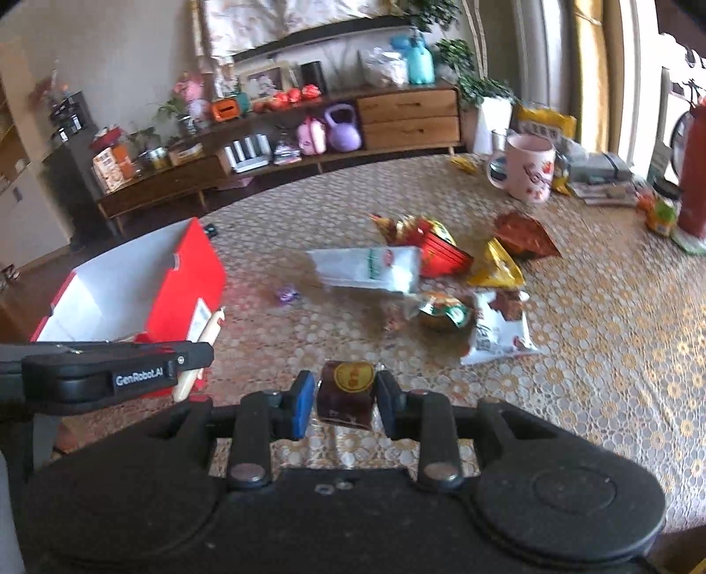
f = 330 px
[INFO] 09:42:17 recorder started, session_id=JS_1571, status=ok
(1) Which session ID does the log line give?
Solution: The session ID in the log line is JS_1571.
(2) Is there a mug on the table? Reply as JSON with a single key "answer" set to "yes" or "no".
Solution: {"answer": "yes"}
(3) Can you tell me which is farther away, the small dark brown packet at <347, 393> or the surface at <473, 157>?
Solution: the surface at <473, 157>
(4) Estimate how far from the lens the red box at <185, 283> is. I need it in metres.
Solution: roughly 0.351 metres
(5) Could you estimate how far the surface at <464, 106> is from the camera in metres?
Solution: roughly 1.371 metres
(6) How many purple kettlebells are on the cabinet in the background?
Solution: Just one
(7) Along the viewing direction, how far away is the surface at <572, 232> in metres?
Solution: roughly 0.398 metres
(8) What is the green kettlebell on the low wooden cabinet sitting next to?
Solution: The kettlebell is purple, not green, and it sits next to a pink object.
